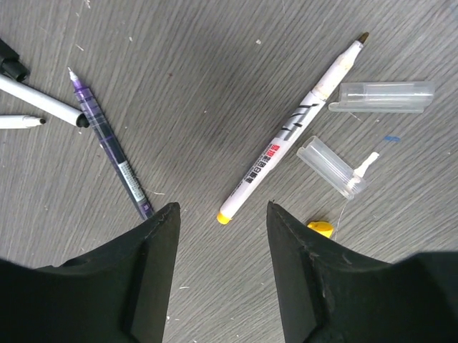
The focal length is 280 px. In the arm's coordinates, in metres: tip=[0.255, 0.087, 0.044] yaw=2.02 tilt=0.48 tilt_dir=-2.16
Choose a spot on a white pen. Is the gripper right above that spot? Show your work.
White pen: pixel (315, 99)
Where the gripper would land: (236, 178)
Offset right in the image ≈ 0.041 m
Offset up in the image ≈ 0.053 m
Image right, in the arm's axes = (cos(yaw), sin(yaw)) = (cos(2.02), sin(2.02)) = (-0.434, 0.901)
Image up, in the arm's axes = (-sin(yaw), cos(yaw)) = (-0.901, -0.434)
Move = offset right × image right + offset up × image up = 0.041 × (-0.434, 0.901) + 0.053 × (-0.901, -0.434) = (-0.066, 0.014) m
New position = tip + move = (0.255, 0.087) + (-0.066, 0.014) = (0.189, 0.101) m
Distance to move = √((-0.066)² + 0.014²) = 0.067 m
Lined up (within 0.02 m)? 0.067 ≥ 0.02, so no
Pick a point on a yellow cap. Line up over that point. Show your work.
Yellow cap: pixel (223, 219)
Where the gripper would land: (236, 178)
Offset right in the image ≈ -0.006 m
Offset up in the image ≈ -0.027 m
Image right, in the arm's axes = (cos(yaw), sin(yaw)) = (cos(2.02), sin(2.02)) = (-0.434, 0.901)
Image up, in the arm's axes = (-sin(yaw), cos(yaw)) = (-0.901, -0.434)
Move = offset right × image right + offset up × image up = -0.006 × (-0.434, 0.901) + (-0.027) × (-0.901, -0.434) = (0.027, 0.006) m
New position = tip + move = (0.255, 0.087) + (0.027, 0.006) = (0.282, 0.093) m
Distance to move = √(0.027² + 0.006²) = 0.028 m
Lined up before moving (within 0.02 m)? 0.028 ≥ 0.02, so no
